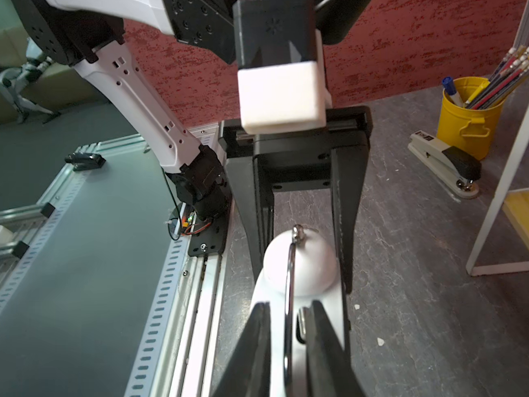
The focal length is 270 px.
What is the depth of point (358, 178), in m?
0.163
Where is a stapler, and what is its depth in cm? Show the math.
Location: (447, 164)
Opposite edges: (435, 175), (458, 148)
Span in the image = √((458 − 435)² + (175 − 148)²) = 35 px
Physical span ≈ 6.2 cm
Depth = focal length × physical span / span in the image = 270 × 6.2 / 35 = 47.8 cm
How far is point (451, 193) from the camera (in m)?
0.483
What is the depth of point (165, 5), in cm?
23.1
